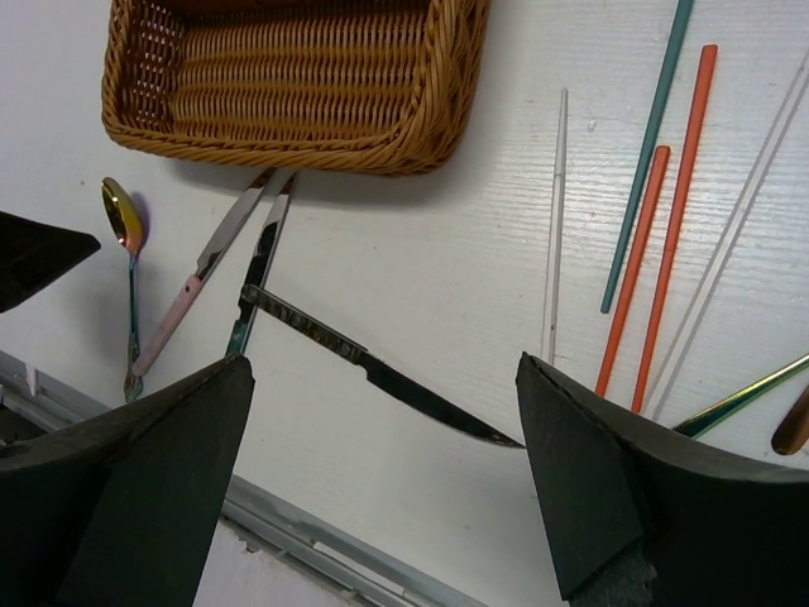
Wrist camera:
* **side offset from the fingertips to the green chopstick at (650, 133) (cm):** right by 13
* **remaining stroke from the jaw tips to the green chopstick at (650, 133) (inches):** 6
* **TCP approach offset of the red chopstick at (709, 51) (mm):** 174
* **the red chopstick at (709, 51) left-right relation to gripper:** right
